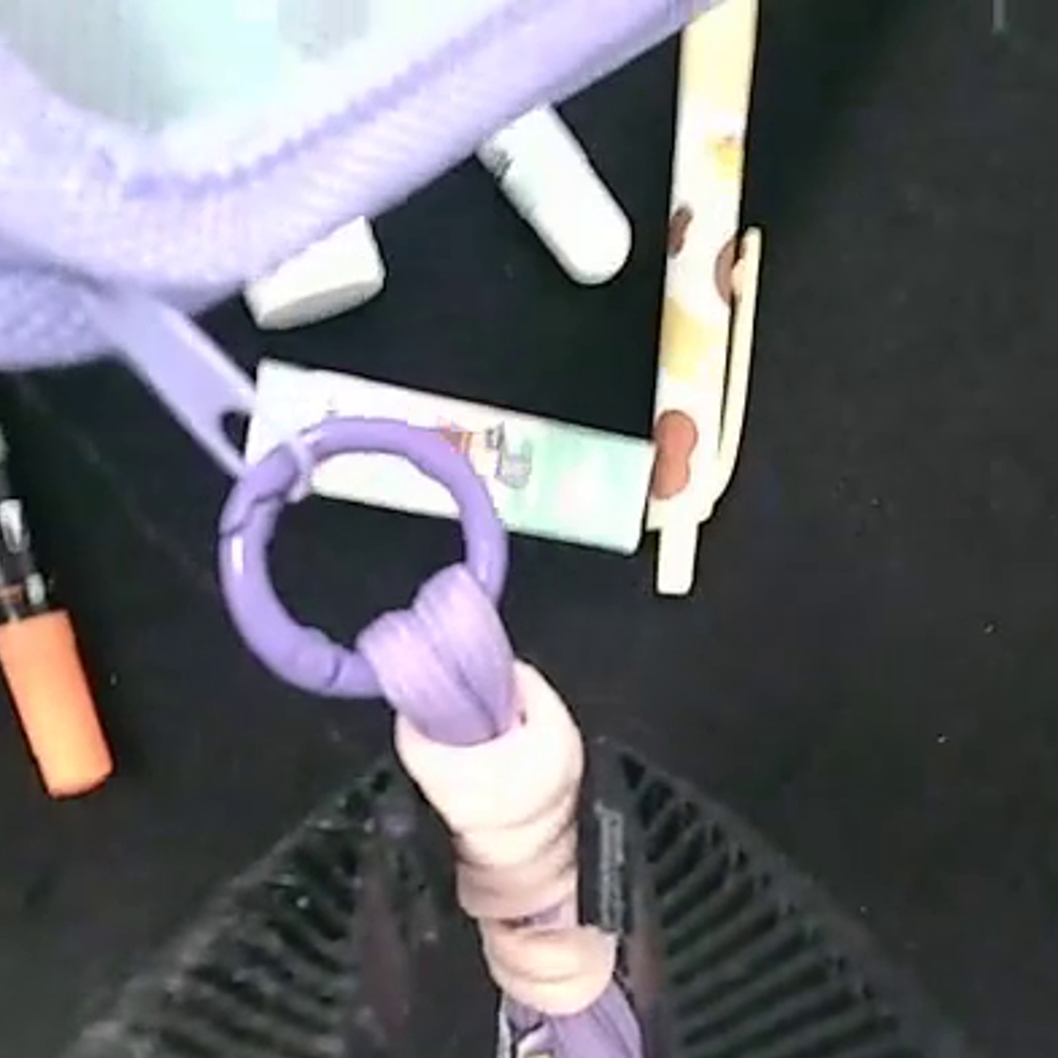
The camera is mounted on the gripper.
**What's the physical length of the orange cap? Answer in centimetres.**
2.6 centimetres

